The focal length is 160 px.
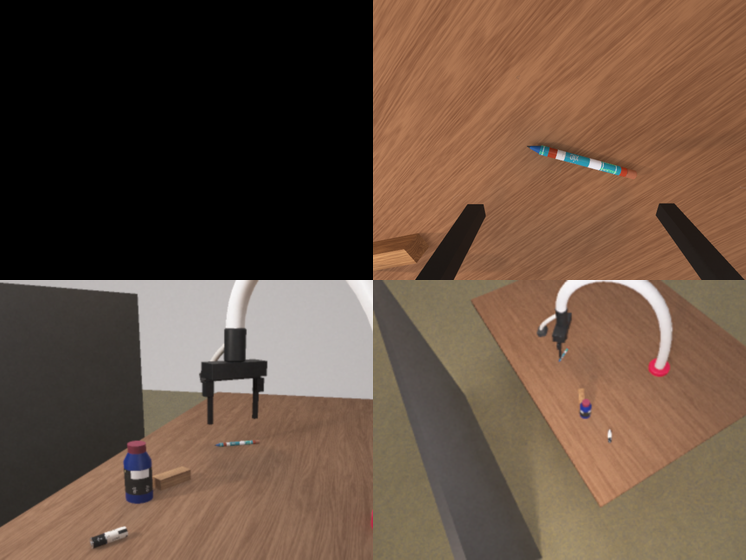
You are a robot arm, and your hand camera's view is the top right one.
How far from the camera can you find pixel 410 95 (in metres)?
0.138

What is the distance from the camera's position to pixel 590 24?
0.387 ft

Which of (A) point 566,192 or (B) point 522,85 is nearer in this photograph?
(B) point 522,85

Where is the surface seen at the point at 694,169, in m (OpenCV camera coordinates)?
(0.134, 0.030, 0.162)

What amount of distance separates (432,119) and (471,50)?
0.229 feet

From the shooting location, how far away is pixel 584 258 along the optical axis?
21.3 cm

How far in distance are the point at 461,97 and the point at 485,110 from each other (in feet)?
0.070

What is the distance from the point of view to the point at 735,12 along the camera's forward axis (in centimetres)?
11.5

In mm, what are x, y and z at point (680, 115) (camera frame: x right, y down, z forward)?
(105, -22, 142)

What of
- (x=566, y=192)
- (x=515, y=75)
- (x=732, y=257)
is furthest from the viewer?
(x=732, y=257)

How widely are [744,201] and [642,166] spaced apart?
0.125m

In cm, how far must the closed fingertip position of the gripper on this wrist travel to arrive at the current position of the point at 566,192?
7.1

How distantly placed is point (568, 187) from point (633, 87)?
11.3 centimetres

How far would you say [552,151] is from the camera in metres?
0.148

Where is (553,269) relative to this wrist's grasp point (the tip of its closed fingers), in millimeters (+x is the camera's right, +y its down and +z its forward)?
(-15, 132, 118)

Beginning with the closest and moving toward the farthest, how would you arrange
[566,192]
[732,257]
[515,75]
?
1. [515,75]
2. [566,192]
3. [732,257]

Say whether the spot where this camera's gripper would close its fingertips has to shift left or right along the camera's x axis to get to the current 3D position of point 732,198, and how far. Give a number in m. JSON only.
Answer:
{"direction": "right", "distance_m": 0.177}

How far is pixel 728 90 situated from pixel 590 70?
4.53 inches

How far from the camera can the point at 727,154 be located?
156mm

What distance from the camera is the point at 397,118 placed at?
14.5 centimetres

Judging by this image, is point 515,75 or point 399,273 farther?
point 399,273

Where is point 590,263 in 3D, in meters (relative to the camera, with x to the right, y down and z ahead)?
(0.041, 0.163, 0.216)

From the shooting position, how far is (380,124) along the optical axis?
14.7cm

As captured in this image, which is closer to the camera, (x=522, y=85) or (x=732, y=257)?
(x=522, y=85)

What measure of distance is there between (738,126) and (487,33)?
22.4cm

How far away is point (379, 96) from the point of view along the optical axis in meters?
0.138

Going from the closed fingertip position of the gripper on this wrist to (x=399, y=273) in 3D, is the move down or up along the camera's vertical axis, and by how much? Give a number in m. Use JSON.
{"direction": "down", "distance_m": 0.141}
